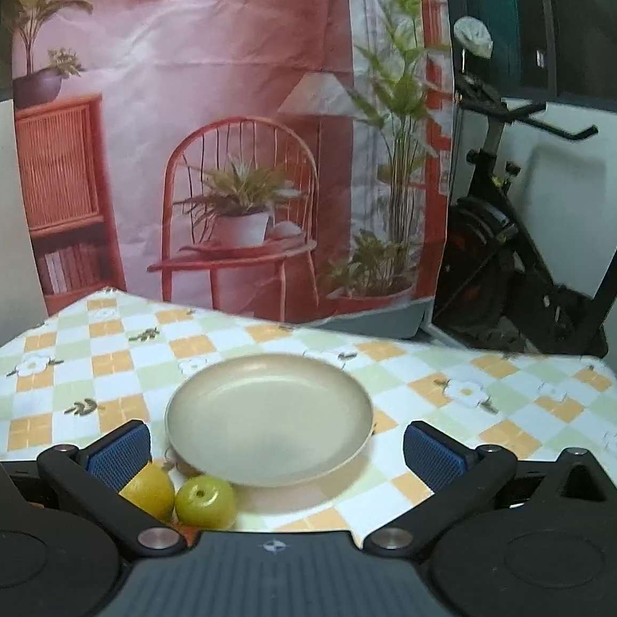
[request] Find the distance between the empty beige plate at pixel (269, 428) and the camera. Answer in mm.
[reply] 377
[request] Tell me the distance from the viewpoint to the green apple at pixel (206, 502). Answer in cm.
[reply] 25.6
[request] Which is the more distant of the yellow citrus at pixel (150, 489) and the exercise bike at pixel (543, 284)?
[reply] exercise bike
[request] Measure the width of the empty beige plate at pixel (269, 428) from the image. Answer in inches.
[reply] 7.7
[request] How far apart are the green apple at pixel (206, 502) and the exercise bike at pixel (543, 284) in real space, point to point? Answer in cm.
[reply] 103.8
